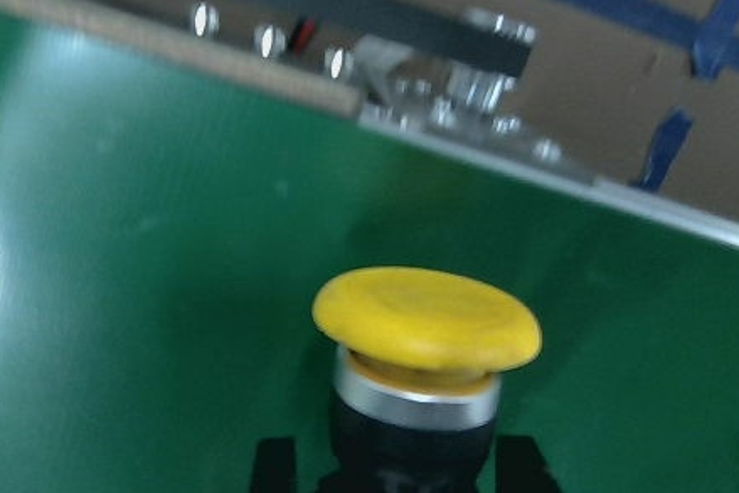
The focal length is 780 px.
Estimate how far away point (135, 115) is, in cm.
16.4
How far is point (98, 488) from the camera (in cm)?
18.6
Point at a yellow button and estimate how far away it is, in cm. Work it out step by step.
Location: (420, 318)
Endpoints: (315, 298), (539, 343)
Size in the image = √((539 − 315)² + (343 − 298)²) = 228 px
Physical size ≈ 4.3 cm
Depth = focal length × physical size / size in the image = 780 × 4.3 / 228 = 14.7 cm
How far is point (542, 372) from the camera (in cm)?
18.8
